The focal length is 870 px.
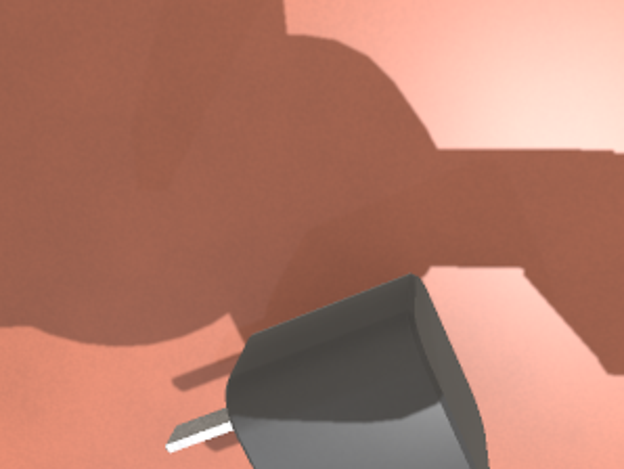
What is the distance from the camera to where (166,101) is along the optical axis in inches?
5.49

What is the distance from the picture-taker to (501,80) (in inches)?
5.18

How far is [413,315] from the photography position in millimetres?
121

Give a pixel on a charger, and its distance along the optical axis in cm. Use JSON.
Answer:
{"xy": [350, 419], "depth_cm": 12.0}

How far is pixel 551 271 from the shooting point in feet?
0.456

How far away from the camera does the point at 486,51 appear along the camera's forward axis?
0.429 ft

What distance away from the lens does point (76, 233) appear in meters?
0.148

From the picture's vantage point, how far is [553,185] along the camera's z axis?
0.135m

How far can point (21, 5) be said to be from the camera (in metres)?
0.138
